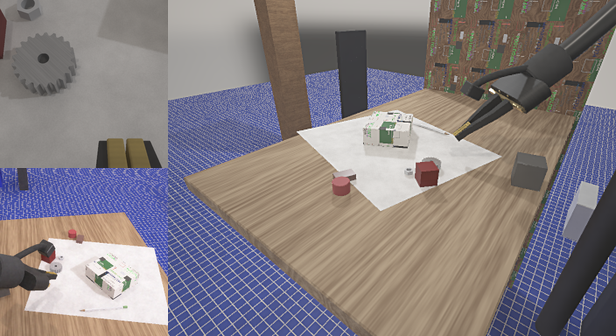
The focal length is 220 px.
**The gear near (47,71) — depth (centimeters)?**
13.7

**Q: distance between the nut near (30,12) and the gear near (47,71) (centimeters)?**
5.5

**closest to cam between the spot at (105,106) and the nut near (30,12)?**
spot at (105,106)

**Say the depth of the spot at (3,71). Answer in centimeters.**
15.5

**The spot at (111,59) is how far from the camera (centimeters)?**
15.5

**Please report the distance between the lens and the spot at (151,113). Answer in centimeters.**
13.8

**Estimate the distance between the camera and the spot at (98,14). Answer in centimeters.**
17.2

